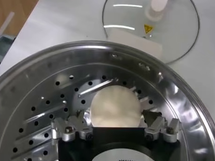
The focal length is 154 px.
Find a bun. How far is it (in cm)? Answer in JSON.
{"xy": [113, 108], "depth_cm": 20.7}
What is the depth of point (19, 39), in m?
0.431
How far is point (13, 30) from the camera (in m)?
1.240
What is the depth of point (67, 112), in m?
0.240
